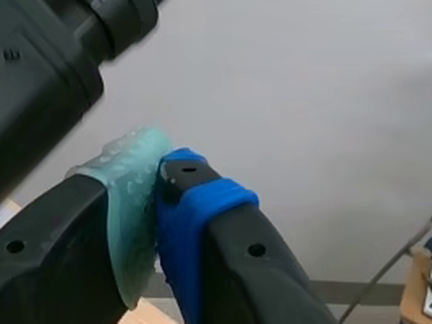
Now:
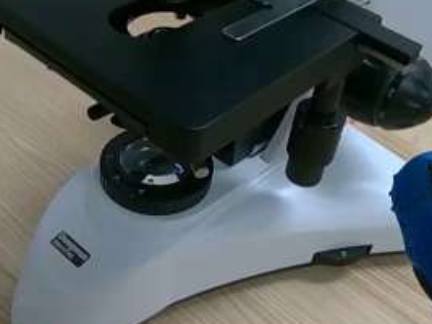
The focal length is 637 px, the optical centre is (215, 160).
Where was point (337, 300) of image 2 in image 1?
out of view
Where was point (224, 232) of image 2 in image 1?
out of view
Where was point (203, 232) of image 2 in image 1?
out of view
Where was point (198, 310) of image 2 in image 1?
out of view
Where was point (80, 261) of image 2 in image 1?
out of view
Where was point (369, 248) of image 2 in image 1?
out of view
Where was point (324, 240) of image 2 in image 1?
out of view
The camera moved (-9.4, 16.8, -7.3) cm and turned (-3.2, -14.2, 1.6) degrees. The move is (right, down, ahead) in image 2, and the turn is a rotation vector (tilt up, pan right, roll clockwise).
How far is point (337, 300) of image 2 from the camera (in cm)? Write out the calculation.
Same point in image 1: out of view, so can't triangulate
Depth ≈ 40.8 cm
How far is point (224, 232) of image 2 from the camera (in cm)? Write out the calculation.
Same point in image 1: out of view, so can't triangulate
Depth ≈ 35.7 cm
